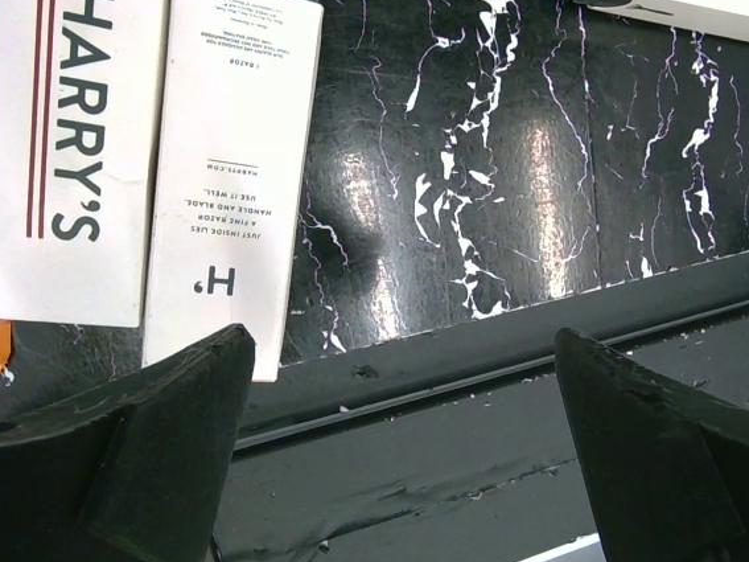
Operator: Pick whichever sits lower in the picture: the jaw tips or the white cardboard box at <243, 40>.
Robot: The jaw tips.
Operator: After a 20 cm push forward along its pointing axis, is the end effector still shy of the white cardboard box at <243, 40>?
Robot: No.
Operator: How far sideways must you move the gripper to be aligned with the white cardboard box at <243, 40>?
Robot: Left: 6.7 cm.
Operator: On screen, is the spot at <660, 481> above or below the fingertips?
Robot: Below.
